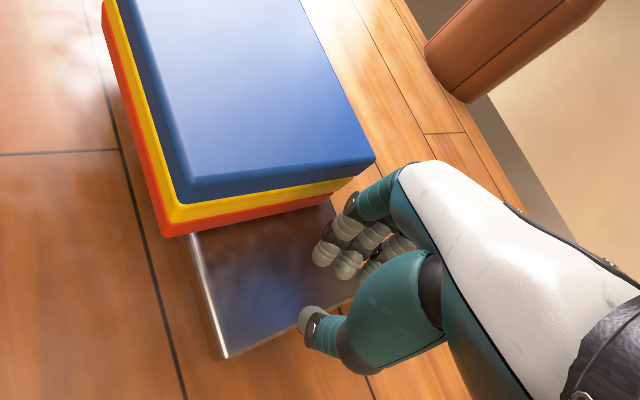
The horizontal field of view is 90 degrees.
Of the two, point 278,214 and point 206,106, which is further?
point 278,214

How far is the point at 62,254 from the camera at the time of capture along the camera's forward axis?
0.177 m

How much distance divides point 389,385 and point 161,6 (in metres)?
0.290

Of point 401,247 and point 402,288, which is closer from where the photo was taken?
point 402,288

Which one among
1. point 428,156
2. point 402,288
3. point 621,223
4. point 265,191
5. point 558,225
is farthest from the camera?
point 558,225

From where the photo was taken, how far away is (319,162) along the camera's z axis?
0.575 ft

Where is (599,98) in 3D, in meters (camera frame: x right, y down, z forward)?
(0.479, -0.174, 0.551)

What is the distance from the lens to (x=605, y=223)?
0.570 m

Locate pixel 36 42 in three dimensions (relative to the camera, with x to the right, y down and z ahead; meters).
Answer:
(-0.192, -0.107, 0.218)

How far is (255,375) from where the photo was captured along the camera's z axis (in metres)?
0.203

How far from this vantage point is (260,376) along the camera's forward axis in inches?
8.03

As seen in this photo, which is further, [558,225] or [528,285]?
[558,225]

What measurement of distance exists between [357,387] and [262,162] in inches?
7.22

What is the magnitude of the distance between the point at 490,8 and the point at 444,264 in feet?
1.701

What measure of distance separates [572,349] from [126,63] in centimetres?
22.1

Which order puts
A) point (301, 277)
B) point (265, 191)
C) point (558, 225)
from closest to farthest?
point (265, 191)
point (301, 277)
point (558, 225)

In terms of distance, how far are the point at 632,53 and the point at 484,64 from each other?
0.805 ft

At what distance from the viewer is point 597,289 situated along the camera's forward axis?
0.065 m

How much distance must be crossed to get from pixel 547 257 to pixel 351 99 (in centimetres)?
34.1

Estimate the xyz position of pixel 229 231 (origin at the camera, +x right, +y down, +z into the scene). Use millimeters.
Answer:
(-59, 20, 208)

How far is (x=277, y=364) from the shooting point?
0.213m

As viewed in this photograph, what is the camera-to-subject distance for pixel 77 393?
6.19 inches

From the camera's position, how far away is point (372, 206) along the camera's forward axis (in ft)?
0.528
